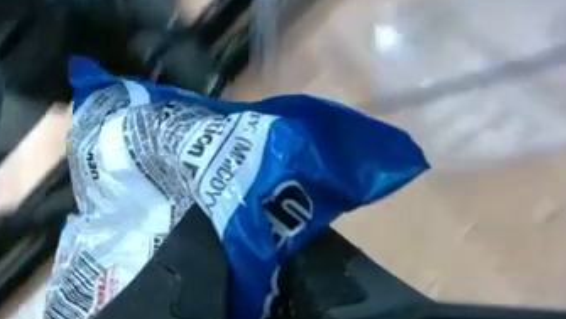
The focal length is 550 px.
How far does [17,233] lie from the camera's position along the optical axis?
1.511 ft

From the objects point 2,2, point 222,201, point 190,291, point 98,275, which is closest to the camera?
point 190,291

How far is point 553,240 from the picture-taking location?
27.5 cm

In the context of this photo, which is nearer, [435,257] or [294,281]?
[294,281]

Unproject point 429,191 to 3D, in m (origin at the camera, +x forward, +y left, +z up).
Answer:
(0.316, -0.077, -0.017)

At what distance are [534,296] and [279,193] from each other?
8.87 inches

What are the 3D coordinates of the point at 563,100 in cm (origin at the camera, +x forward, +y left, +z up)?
(29.7, -13.5, 3.0)

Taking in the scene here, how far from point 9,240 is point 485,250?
0.386 meters

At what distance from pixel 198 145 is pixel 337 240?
0.029m

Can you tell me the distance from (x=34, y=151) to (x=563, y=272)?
0.510 meters

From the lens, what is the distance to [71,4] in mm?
363

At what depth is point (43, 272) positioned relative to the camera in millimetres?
497

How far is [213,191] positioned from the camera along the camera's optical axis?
8.7 cm

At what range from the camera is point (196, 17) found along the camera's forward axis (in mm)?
475

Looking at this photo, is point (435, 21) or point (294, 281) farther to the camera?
point (435, 21)

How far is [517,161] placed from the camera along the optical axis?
29.8 cm

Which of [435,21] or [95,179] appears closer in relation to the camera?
[95,179]

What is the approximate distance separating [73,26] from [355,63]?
19.7 cm

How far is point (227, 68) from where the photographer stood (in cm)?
43.7

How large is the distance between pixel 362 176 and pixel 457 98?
0.258 meters

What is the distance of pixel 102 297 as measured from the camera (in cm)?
10.5

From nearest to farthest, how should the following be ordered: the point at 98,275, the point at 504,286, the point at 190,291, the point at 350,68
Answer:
1. the point at 190,291
2. the point at 98,275
3. the point at 504,286
4. the point at 350,68

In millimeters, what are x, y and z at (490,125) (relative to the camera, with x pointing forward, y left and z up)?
(312, -107, 19)
